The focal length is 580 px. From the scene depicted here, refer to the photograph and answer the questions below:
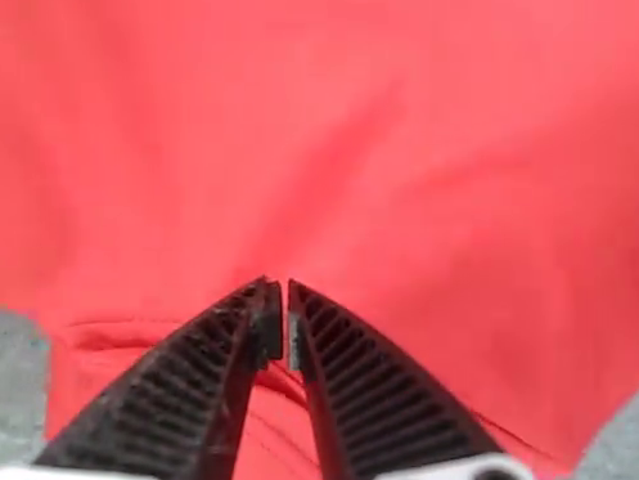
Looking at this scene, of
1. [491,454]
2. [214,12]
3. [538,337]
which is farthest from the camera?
[538,337]

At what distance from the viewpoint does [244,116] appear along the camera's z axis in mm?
149

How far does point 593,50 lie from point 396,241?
0.067m

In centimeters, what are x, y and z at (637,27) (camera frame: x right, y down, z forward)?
(7.6, -5.1, 14.0)

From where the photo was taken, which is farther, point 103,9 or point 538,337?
point 538,337

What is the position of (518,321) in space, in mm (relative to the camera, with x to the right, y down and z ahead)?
(55, 22, 163)

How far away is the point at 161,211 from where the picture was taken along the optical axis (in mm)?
157

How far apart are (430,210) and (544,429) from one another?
7.5 cm

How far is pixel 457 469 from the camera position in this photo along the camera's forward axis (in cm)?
7.9

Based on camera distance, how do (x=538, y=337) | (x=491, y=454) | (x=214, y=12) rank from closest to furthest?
(x=491, y=454)
(x=214, y=12)
(x=538, y=337)

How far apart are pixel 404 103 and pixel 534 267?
57 mm

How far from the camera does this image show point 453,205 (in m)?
0.154

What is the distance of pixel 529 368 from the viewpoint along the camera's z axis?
16.8cm

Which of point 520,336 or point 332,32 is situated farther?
point 520,336

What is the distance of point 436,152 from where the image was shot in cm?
15.0

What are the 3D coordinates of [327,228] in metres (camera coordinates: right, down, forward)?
(0.002, -0.003, 0.157)

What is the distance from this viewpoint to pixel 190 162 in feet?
0.501

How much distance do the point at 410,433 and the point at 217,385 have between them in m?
0.033

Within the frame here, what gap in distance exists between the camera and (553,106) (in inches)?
5.73

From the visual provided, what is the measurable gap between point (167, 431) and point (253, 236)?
0.076 m

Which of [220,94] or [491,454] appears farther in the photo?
[220,94]

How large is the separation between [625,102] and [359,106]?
6.6cm

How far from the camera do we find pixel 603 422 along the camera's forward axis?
173 millimetres
